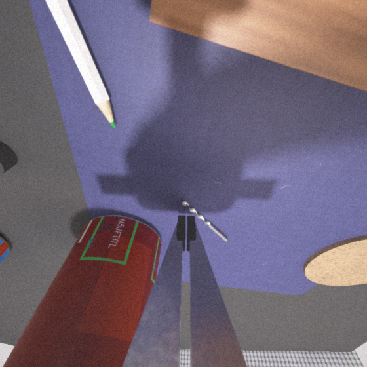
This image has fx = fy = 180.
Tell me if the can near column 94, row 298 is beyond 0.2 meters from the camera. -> no
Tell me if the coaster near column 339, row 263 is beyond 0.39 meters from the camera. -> no
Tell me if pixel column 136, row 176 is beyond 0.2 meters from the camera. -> no
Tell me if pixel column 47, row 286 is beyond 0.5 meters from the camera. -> no
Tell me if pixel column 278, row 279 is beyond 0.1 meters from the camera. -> yes
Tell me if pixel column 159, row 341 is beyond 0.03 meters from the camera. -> yes
